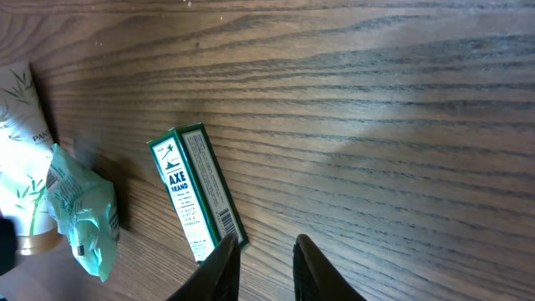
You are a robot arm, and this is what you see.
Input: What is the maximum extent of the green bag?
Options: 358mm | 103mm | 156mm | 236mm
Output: 103mm
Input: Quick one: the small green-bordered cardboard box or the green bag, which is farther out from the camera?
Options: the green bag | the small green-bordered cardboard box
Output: the green bag
